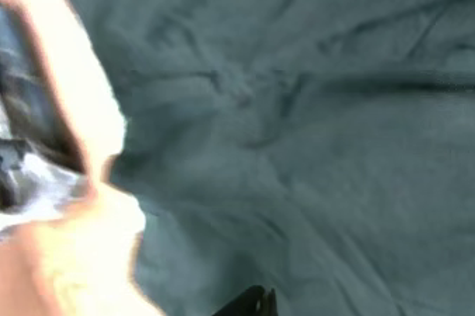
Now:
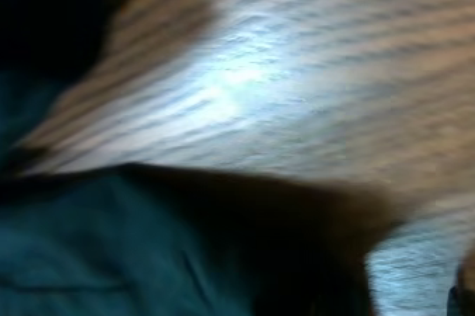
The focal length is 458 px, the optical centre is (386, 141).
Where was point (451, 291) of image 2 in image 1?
on the gripper
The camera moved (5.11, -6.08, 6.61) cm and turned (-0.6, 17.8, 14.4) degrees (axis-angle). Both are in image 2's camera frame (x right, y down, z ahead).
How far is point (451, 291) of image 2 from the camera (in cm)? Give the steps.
Same point in image 1: it moves with the camera, so can't triangulate
Depth ≈ 9.8 cm
